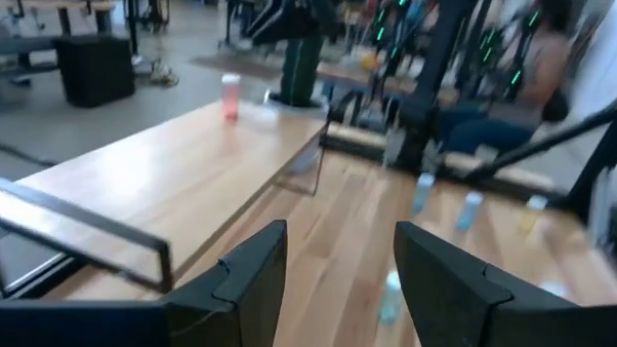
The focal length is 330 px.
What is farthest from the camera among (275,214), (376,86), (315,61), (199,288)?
(376,86)

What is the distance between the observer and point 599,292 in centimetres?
48.8

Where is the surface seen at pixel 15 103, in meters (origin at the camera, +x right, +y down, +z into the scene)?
(-2.475, -0.593, 2.857)

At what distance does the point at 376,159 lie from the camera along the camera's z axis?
800 mm

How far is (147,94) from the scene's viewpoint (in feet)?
11.46

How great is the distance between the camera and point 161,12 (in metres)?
4.76

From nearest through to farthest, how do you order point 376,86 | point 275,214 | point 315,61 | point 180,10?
1. point 275,214
2. point 315,61
3. point 376,86
4. point 180,10

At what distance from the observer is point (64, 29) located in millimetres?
3323

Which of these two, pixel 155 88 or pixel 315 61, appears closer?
pixel 315 61

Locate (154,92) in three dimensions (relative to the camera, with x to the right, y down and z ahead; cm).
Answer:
(-163.1, -85.1, 355.4)

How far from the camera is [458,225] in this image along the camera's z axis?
23.74 inches

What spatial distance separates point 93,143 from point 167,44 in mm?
2962

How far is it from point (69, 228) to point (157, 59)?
14.859ft

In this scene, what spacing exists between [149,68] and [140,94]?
554mm

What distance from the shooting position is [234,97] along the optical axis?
523 millimetres

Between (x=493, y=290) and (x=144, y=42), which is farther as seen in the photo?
(x=144, y=42)

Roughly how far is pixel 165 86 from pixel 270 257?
164.71 inches

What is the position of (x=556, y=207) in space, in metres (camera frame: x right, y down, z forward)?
(0.543, 0.075, 0.706)

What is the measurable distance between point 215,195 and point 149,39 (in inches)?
202.84

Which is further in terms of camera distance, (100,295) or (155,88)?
(155,88)

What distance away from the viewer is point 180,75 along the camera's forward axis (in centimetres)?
424.7

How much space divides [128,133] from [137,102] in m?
0.78

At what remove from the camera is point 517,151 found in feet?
2.26
